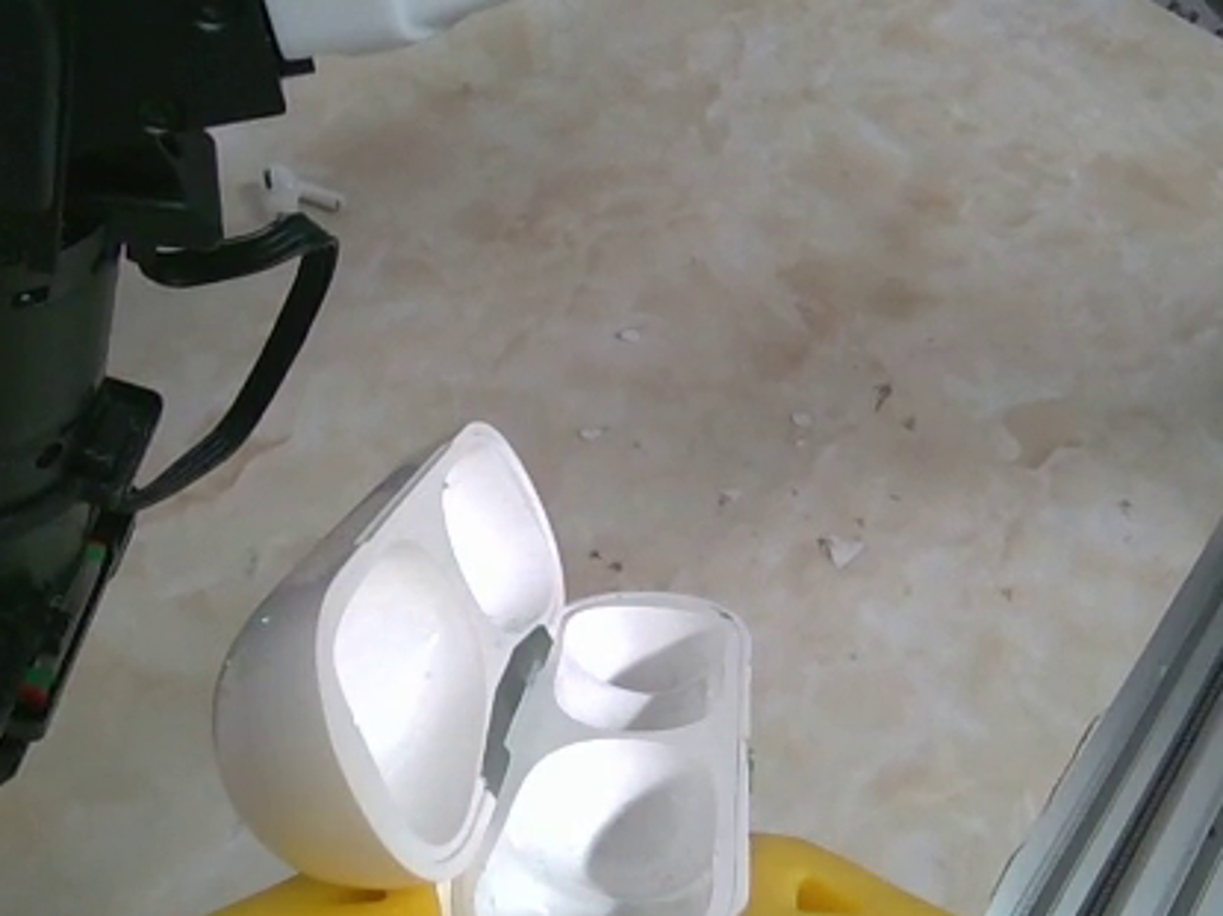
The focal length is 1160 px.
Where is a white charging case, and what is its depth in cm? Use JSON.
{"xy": [475, 737], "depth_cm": 8.8}
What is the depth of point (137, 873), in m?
0.309
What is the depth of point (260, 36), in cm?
14.1
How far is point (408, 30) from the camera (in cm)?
14.8
